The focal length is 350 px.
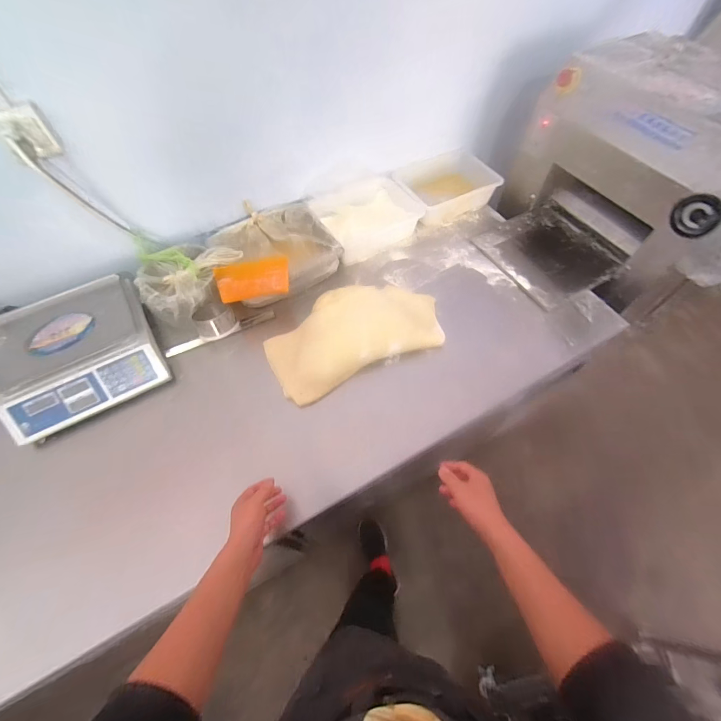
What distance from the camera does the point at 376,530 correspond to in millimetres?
1446

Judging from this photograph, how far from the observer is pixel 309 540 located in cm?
142.8

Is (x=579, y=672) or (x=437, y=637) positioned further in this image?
(x=437, y=637)

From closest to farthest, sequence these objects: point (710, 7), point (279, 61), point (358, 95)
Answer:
point (279, 61) < point (358, 95) < point (710, 7)

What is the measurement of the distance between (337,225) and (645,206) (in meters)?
0.86

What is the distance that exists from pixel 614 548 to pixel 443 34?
217.8cm

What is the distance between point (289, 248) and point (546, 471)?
1437 millimetres

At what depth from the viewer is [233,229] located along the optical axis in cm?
103.8

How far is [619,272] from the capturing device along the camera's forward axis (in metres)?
1.06

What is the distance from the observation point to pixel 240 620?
1373 mm

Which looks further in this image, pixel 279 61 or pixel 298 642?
pixel 298 642

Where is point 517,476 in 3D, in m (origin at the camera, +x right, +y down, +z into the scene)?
(0.707, 0.520, 1.611)

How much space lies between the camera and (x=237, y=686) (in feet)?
4.27

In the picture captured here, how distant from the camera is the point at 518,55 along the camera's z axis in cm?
145.1

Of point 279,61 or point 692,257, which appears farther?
point 692,257

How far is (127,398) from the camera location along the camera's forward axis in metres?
0.89

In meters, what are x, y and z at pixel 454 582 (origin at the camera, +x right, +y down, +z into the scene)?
(0.351, 0.831, 1.353)

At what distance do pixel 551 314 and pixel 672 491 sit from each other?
1.32m

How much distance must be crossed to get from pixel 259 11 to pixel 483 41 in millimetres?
942

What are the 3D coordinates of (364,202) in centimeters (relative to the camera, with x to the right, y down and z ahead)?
(1.2, -53.0, 115.9)

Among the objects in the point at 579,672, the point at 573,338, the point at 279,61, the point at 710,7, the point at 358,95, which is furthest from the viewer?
the point at 710,7

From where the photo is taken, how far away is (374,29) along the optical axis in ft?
3.84

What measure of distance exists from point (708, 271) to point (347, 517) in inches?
63.00
